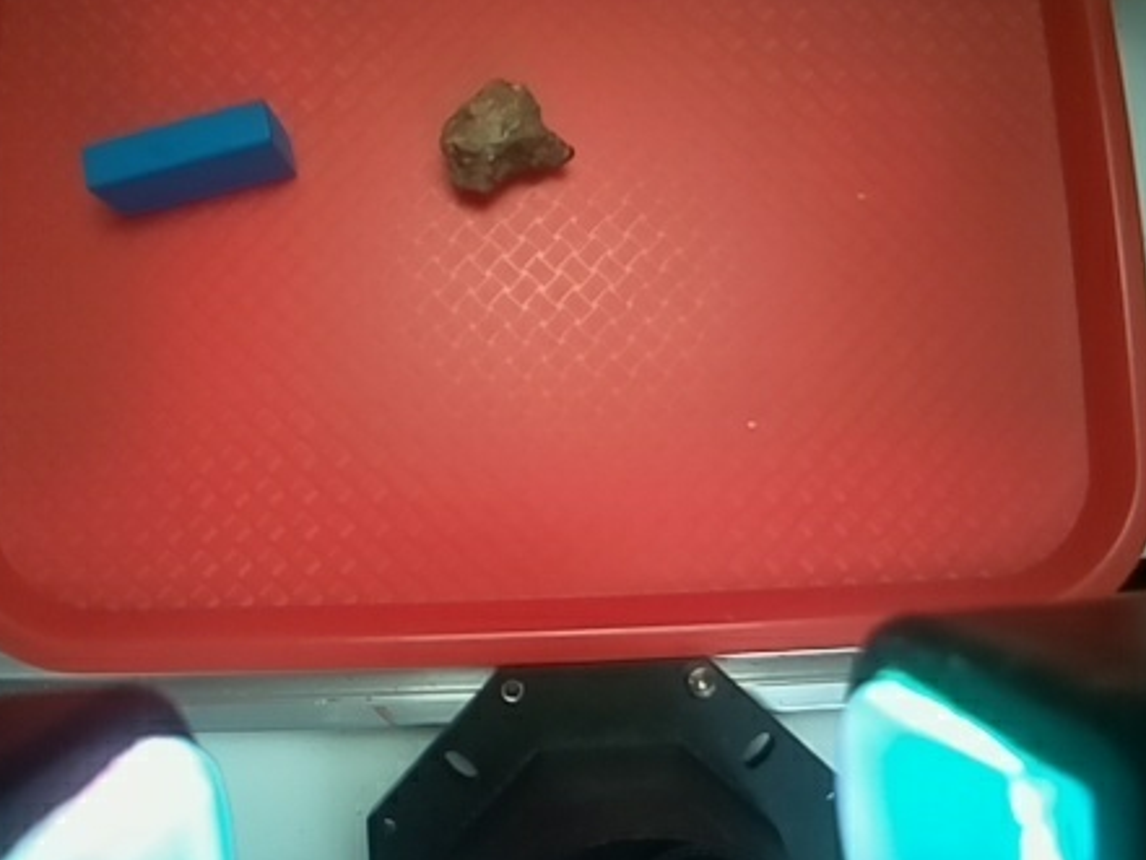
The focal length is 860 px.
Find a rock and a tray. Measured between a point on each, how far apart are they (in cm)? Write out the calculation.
Rock: at (505, 133), depth ≈ 26.8 cm
Tray: at (536, 481), depth ≈ 27.9 cm
Gap across the image ≈ 11.0 cm
Depth gap = 27.9 − 26.8 = 1.1 cm
Distance = √(gap across the image² + depth gap²) = √(11.0² + 1.1²) = 11.1 cm
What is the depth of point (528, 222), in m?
0.285
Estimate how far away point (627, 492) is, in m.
0.279
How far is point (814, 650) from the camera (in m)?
0.277
